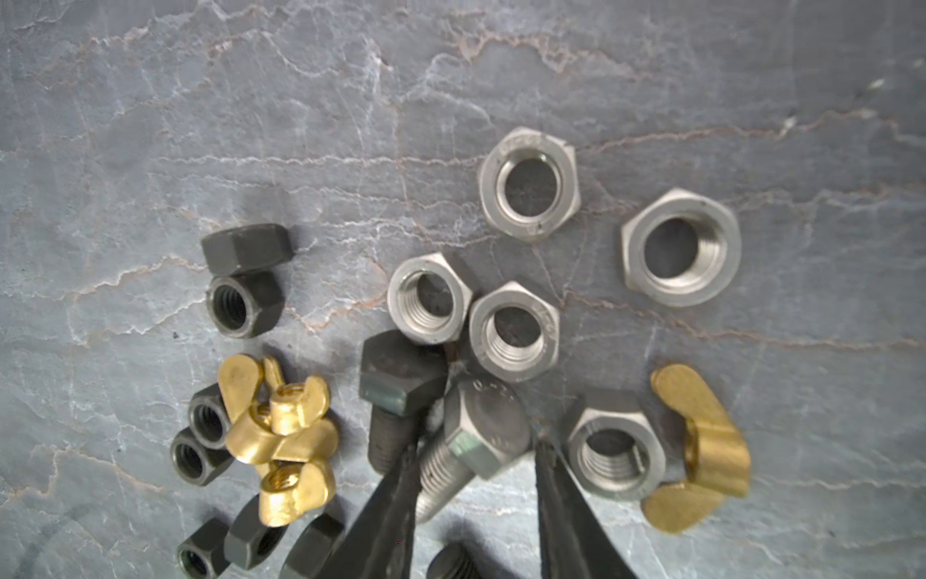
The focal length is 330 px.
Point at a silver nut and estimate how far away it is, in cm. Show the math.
Position in the image: (525, 143)
Endpoints: (479, 190), (577, 178)
Size in pixels = √((577 − 479)² + (190 − 178)²) = 99 px
Actual size ≈ 2.5 cm
Distance = focal length × actual size ÷ size in pixels = 330 × 2.5 ÷ 99 = 8.3 cm
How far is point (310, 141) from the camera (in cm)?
10.4
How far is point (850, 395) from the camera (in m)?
0.079
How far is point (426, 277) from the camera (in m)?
0.102
